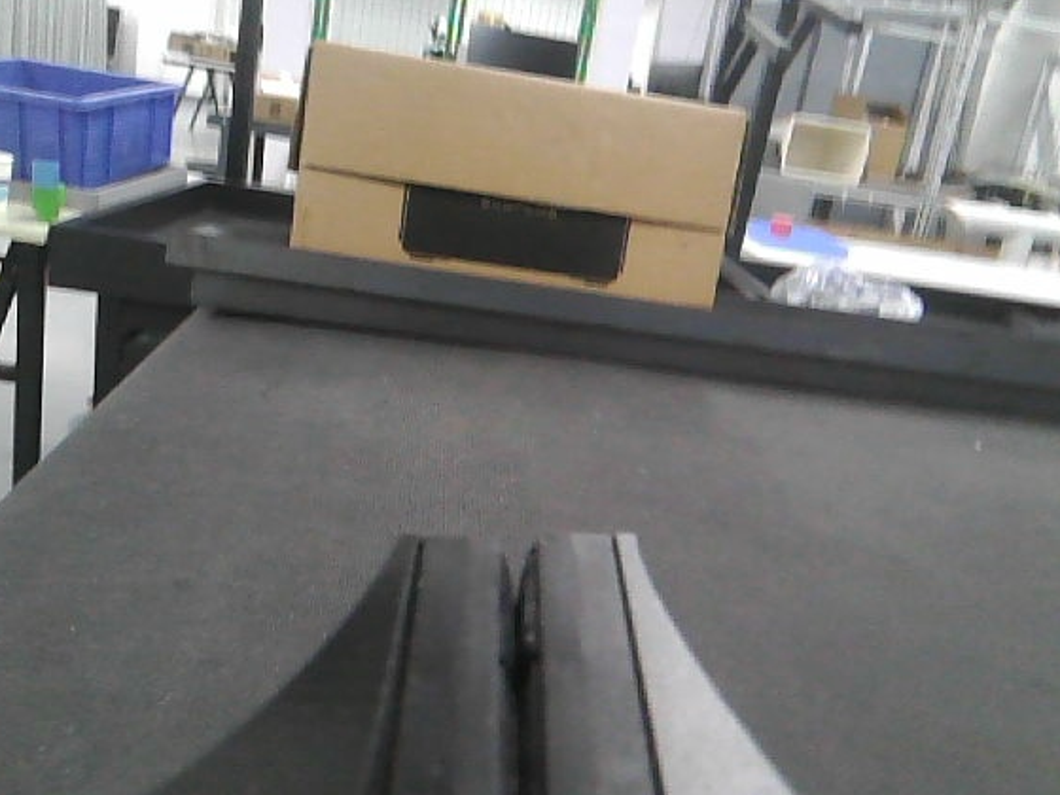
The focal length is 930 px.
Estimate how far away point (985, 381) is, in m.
1.04
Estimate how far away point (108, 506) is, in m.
0.58
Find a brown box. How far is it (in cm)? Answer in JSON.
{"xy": [565, 184], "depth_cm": 99.5}
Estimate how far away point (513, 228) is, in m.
1.00
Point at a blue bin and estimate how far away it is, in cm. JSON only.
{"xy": [101, 125], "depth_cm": 157.6}
